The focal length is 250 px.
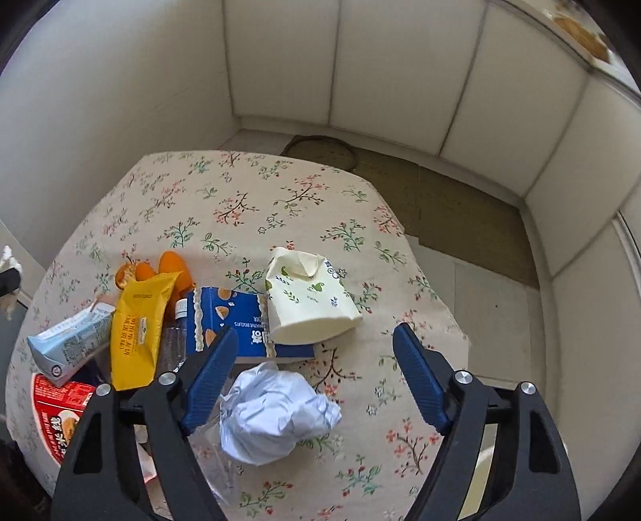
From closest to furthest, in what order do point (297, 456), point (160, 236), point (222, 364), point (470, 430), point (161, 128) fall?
1. point (470, 430)
2. point (222, 364)
3. point (297, 456)
4. point (160, 236)
5. point (161, 128)

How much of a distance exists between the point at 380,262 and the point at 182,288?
0.212 metres

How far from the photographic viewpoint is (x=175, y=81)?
482mm

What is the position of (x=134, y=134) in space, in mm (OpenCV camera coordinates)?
(-472, -341, 446)

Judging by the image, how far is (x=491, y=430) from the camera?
14.05 inches

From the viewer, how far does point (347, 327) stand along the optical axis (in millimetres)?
200

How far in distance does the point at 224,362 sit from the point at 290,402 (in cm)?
7.5

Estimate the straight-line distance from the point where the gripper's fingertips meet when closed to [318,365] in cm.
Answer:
9.2

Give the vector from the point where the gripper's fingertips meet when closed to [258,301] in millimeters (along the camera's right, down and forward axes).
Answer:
(-48, -7, 68)

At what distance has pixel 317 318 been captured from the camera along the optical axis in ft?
0.550

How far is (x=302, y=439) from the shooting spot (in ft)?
0.393

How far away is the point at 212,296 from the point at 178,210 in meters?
0.179

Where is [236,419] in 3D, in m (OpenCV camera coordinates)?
(-0.048, 0.094, 0.124)

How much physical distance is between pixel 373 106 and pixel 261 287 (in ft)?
2.377

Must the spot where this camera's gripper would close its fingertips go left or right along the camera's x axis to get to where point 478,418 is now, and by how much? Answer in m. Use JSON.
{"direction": "right", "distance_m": 0.044}

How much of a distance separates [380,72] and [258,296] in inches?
29.27

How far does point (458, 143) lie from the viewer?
0.656m

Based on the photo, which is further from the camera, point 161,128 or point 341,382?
point 161,128

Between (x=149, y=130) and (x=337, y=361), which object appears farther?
(x=149, y=130)

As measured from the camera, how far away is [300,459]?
0.518ft

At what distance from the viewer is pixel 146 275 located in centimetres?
21.7

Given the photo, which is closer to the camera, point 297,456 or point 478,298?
point 297,456

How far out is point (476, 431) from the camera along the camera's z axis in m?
0.043

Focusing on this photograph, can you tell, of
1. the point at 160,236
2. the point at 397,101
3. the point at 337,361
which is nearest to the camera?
the point at 337,361

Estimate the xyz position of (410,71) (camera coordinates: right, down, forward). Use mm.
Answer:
(280, -570, 522)

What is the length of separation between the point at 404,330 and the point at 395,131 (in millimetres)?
815

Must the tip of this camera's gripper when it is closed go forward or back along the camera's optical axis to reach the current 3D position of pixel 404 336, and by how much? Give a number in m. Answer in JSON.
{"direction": "back", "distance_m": 0.032}
